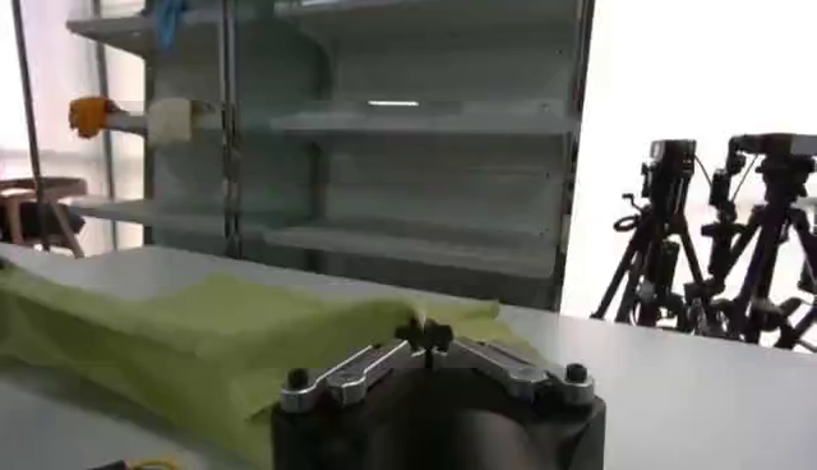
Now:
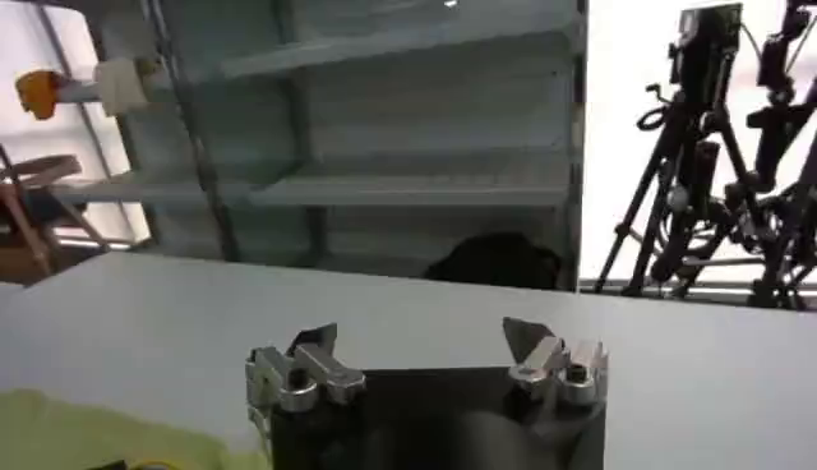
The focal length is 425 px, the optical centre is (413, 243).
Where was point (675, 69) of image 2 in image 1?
[646, 184]
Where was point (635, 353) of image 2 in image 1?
[613, 351]
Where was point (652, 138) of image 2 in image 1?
[626, 239]
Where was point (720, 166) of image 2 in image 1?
[680, 266]
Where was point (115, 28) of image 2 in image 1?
[166, 78]
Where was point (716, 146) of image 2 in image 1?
[677, 246]
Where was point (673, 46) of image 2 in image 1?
[645, 166]
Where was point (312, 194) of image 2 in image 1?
[323, 240]
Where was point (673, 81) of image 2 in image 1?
[644, 194]
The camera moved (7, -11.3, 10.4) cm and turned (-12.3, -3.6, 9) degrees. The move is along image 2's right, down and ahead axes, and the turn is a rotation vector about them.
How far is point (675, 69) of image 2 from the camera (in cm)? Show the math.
In image 1: (646, 184)
Lens distortion: small
Without the rotation = (646, 184) rotated by (12.3, 3.6, -9) degrees = (678, 40)
Parallax in y = 40 − 69 = -29 px
Pixels from centre = 40 − 243 = -203 px
Depth = (focal length × move down − pixels from centre × move ahead) ÷ parallax = (425 × (-11.3) − (-203) × 10.4) ÷ (-29) = (-4802.5 − (-2111.2)) ÷ (-29) = -2691.3 ÷ (-29) = 92.8 cm
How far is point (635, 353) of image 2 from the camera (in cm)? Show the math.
In image 1: (613, 351)
Lens distortion: small
Without the rotation = (613, 351) rotated by (12.3, 3.6, -9) degrees = (649, 225)
Parallax in y = 225 − 353 = -128 px
Pixels from centre = 225 − 243 = -18 px
Depth = (focal length × move down − pixels from centre × move ahead) ÷ parallax = (425 × (-11.3) − (-18) × 10.4) ÷ (-128) = (-4802.5 − (-187.2)) ÷ (-128) = -4615.3 ÷ (-128) = 36.1 cm
